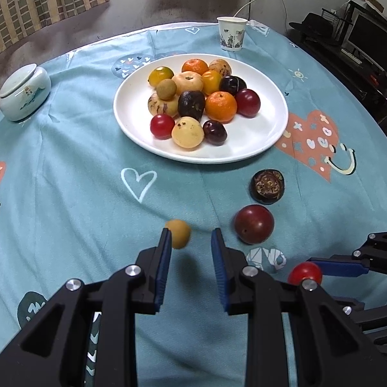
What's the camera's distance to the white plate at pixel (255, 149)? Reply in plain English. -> Its depth is about 21.4 cm.
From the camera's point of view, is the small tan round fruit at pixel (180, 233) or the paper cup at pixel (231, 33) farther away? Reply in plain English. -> The farther one is the paper cup.
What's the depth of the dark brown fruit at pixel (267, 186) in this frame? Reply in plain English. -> Maybe 20.6 cm.
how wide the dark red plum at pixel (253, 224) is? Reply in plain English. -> 4.1 cm, roughly.
